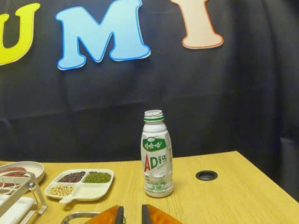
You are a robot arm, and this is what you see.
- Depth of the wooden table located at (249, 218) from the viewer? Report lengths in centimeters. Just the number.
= 27.5
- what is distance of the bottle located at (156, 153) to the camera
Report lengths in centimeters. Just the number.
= 38.1
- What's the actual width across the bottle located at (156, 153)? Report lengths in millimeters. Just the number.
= 60
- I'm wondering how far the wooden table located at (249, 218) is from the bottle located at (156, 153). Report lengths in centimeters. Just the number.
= 22.1
